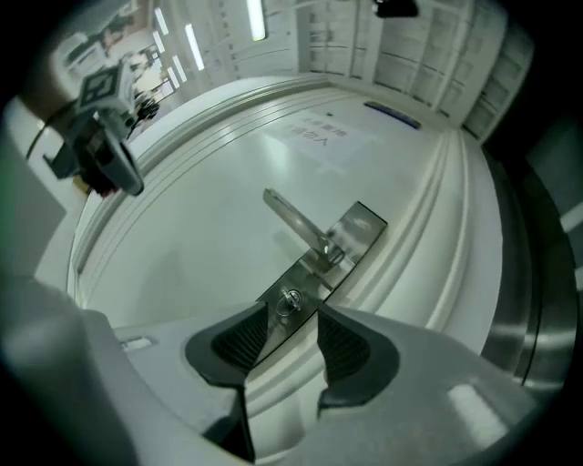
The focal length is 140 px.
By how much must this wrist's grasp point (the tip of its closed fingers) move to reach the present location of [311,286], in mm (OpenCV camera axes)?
(32, 20, 72)

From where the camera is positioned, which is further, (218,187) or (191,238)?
(218,187)

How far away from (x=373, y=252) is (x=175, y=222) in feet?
1.35

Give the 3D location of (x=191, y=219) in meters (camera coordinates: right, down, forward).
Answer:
(-0.221, -0.028, 0.261)

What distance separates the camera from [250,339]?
0.07 meters

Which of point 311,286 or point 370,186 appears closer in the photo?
point 311,286

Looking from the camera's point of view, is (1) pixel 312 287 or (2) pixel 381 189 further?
(2) pixel 381 189

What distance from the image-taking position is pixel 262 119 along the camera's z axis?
1.439ft

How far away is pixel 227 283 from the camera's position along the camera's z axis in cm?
19.8

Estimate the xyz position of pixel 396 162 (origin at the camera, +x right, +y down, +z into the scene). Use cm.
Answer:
(26.8, -18.0, 28.0)

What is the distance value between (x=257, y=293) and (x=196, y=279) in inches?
4.65

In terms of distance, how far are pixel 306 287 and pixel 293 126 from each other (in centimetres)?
46.5

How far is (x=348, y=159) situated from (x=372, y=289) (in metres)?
0.28

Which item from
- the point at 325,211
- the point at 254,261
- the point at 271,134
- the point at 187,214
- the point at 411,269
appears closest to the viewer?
the point at 411,269

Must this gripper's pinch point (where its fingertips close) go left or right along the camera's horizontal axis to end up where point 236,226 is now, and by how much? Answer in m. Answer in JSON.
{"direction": "left", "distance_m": 0.096}

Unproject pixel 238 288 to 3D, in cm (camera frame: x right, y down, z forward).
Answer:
(-8.3, 8.7, 19.3)

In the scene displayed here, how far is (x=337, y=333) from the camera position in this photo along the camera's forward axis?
6.6cm

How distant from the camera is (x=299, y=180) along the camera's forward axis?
272 mm

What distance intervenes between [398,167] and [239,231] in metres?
0.39

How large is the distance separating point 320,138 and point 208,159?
340 mm

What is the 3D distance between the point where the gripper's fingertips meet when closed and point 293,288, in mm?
78

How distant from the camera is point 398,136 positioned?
0.34m

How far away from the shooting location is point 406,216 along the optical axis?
201 millimetres

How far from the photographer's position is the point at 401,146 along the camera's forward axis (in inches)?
12.32

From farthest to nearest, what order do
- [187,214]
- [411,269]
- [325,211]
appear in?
[187,214] > [325,211] > [411,269]

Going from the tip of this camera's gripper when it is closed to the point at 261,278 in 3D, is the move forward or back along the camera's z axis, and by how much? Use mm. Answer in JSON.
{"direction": "forward", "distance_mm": 91}

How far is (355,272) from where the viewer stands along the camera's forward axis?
0.18m
